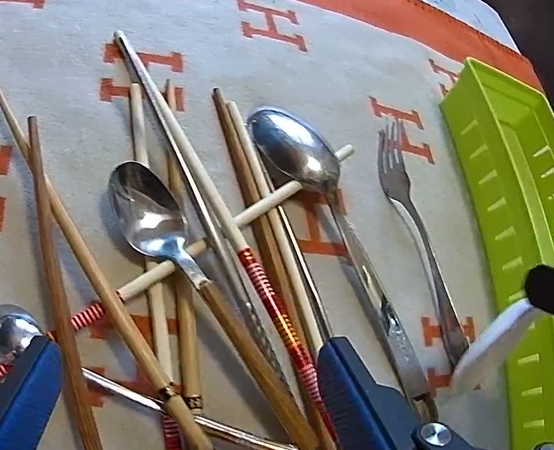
The 3D distance between the tray at pixel column 537, row 247 and point column 364, row 168 comes to twelve centimetres.
The 3D distance between point column 170, row 337 and point column 82, row 399 comes to five centimetres.
The 3D distance between point column 332, row 311 and point column 416, row 192 comes to eleven centimetres.
The 3D distance between point column 1, row 217 and point column 469, row 173 comes to twenty-nine centimetres.
Of point column 1, row 217 and the tray at pixel column 537, row 247, the camera is farther from the tray at pixel column 537, row 247.
Measured from the camera, point column 364, row 168 is twenty-six centimetres away.
